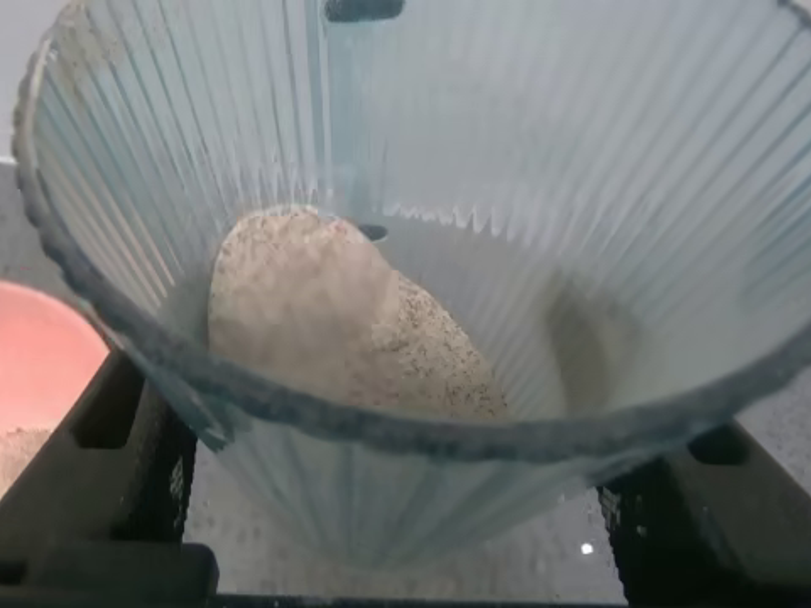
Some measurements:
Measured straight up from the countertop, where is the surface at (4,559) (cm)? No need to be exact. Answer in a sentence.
It's 18 cm up.

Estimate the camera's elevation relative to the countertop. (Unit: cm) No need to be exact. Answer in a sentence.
It's 25 cm up.

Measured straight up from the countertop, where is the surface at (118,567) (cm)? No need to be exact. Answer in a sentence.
It's 18 cm up.

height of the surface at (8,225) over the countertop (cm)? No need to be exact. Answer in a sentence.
Its height is 0 cm.

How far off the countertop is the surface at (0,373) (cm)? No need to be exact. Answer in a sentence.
It's 4 cm up.

